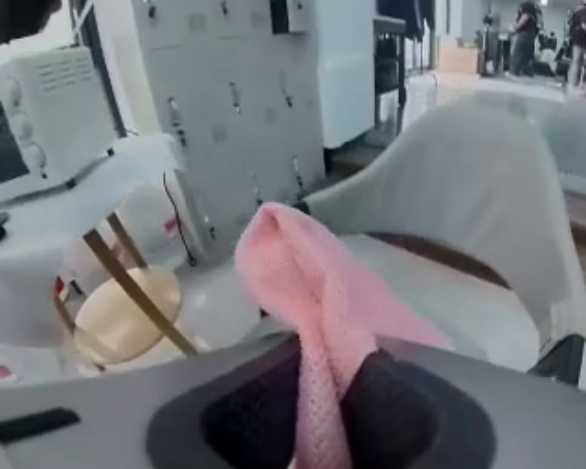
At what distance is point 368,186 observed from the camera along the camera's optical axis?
0.521 m

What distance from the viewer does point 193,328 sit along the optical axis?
1096 mm

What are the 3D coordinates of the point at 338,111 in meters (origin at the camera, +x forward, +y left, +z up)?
(1.492, -0.258, 0.715)

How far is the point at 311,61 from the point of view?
1284 millimetres

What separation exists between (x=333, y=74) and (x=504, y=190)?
1276 millimetres

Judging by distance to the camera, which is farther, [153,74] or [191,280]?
[191,280]

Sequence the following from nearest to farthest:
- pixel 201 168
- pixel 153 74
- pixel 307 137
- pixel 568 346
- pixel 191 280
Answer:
pixel 568 346 < pixel 153 74 < pixel 201 168 < pixel 191 280 < pixel 307 137

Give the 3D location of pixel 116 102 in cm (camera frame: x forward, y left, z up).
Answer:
(128.7, 97.3, 67.8)

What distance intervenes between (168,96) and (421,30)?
2.622 meters

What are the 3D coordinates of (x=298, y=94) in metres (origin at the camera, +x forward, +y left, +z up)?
(1.320, -0.016, 0.718)

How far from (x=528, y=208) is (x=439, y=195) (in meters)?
0.164

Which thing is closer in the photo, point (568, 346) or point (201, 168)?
point (568, 346)

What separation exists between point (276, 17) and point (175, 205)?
979 mm

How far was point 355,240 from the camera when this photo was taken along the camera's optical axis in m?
1.339

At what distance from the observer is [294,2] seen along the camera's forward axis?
957mm

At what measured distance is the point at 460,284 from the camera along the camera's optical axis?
1021mm

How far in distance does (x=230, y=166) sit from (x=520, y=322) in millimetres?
1347

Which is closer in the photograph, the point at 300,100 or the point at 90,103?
the point at 90,103

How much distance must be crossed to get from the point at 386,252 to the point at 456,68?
4324 millimetres

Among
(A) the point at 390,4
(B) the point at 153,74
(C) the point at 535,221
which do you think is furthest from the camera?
(A) the point at 390,4

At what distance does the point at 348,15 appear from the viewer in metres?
1.252

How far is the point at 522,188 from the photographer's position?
33.5 cm

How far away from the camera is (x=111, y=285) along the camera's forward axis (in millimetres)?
929
